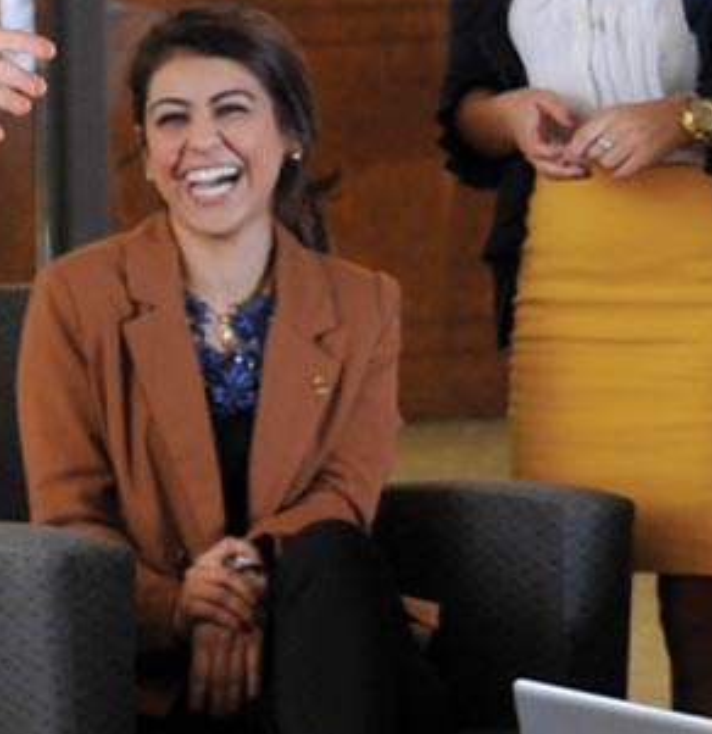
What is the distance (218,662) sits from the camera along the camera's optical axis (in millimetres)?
6520

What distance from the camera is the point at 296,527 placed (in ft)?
21.9

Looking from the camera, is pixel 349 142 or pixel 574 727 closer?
pixel 574 727

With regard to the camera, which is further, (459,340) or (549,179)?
(459,340)

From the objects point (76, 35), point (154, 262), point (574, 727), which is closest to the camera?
point (574, 727)

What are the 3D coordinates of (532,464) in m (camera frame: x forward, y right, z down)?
(7.47, 0.21, 0.12)

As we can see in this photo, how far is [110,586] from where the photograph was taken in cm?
633

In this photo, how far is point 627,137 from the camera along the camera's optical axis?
697 centimetres

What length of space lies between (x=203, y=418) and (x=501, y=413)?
2774mm

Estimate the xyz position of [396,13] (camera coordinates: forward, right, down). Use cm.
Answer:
(952, 6, -55)

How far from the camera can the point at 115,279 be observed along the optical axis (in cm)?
682

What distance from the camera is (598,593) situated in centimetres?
694

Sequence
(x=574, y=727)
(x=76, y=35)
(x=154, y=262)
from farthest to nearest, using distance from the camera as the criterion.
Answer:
(x=76, y=35) > (x=154, y=262) > (x=574, y=727)

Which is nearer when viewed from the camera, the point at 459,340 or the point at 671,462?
the point at 671,462

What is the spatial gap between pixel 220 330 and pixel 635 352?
63cm

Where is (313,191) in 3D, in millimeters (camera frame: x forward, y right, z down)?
(7159, -50, -205)

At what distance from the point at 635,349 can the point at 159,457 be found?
737 mm

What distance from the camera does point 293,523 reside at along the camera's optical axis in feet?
21.9

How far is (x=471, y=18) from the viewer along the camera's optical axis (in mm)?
7395

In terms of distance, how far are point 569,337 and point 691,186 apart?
24cm

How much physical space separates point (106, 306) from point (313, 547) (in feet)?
1.59

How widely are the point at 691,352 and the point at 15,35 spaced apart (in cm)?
233

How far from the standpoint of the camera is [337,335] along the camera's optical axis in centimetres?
687
